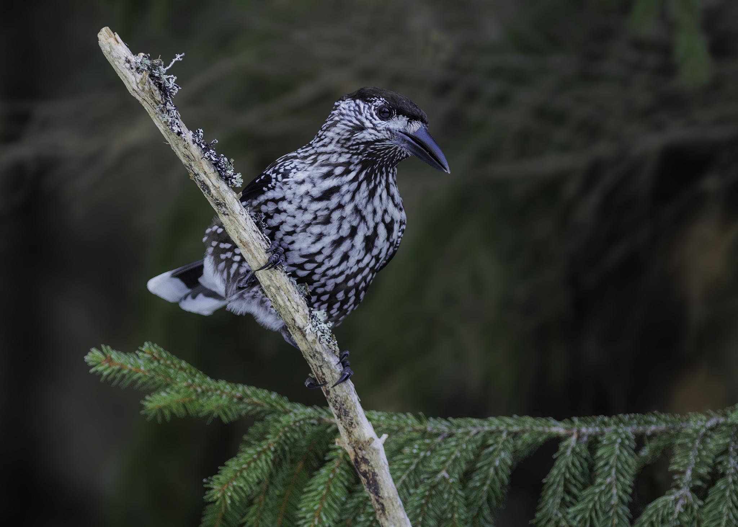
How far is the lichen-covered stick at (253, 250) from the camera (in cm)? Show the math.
Edges: (113, 31), (407, 526)
True span ~ 40.1 cm
Span in pixels = sqrt((407 - 113)**2 + (526 - 31)**2) = 576 px
Focal length ~ 9520 px
Depth = focal length * true span / span in pixels = 9520 * 40.1 / 576 = 662.8 cm
